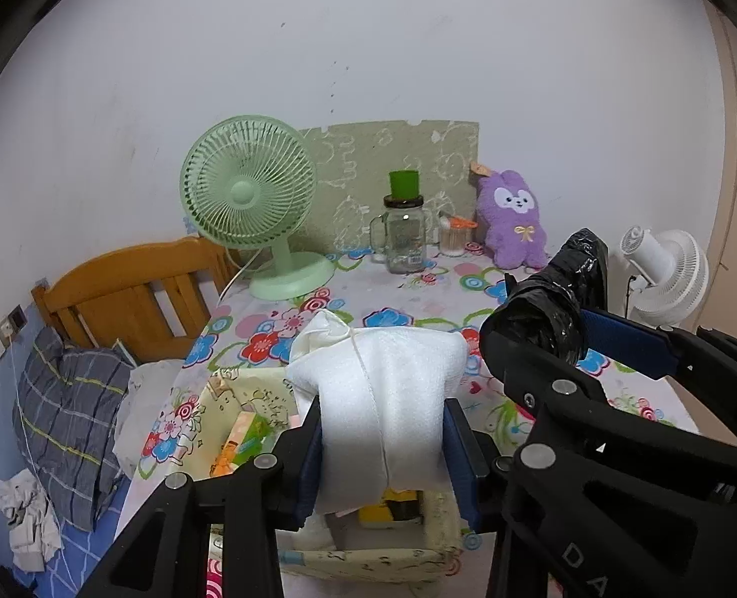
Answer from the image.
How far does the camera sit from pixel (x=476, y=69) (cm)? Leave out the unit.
48.3

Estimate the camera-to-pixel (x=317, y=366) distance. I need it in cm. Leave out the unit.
11.1

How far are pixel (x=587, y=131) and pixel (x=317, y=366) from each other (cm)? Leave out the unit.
82.2

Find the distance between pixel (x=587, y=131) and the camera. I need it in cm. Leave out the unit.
53.0

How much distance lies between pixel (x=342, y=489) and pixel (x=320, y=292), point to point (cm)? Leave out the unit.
47.6

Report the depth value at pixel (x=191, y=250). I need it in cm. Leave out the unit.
63.3

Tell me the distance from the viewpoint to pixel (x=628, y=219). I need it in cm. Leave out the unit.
64.2

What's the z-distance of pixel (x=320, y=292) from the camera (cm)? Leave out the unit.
55.1

